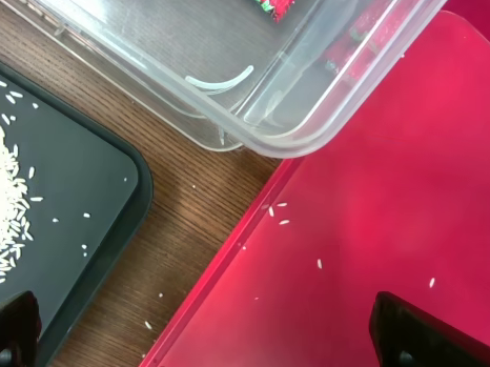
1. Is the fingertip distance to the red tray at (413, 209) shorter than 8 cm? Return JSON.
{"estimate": false}
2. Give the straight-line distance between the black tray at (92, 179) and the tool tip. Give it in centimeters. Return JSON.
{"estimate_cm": 12.6}
